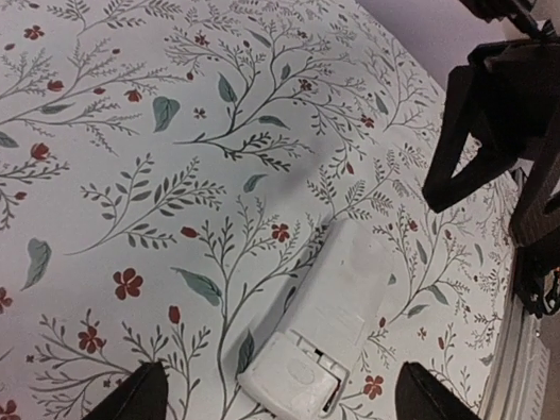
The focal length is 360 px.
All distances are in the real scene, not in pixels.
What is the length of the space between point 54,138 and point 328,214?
19.6cm

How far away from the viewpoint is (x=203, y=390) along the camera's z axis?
16.9 cm

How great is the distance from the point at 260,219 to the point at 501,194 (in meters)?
0.414

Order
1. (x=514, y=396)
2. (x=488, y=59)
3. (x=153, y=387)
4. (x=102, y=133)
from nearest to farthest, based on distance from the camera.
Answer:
1. (x=153, y=387)
2. (x=488, y=59)
3. (x=102, y=133)
4. (x=514, y=396)

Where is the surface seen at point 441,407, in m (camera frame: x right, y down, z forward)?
(0.036, 0.045, 0.068)

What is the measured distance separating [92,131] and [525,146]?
10.25 inches

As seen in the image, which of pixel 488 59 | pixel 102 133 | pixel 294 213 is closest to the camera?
pixel 488 59

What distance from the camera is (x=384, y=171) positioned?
329mm

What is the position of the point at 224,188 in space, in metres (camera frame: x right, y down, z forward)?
(-0.036, -0.014, 0.232)

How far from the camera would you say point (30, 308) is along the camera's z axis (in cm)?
14.3

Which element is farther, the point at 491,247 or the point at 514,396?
the point at 491,247

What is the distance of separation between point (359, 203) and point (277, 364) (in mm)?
157

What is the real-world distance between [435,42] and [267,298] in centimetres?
53.4

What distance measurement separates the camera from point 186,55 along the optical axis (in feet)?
0.883

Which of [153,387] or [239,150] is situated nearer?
[153,387]

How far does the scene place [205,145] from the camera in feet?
0.788

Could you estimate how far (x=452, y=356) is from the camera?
0.269 m

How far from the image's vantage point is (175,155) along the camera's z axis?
0.224 metres

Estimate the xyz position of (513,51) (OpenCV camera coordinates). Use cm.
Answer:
(11.9, -8.0, 14.6)

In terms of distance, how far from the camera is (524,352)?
33.0 cm

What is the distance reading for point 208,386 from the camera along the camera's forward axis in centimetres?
17.1

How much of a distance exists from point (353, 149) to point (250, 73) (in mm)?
114

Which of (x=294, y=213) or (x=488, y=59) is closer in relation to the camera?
(x=488, y=59)
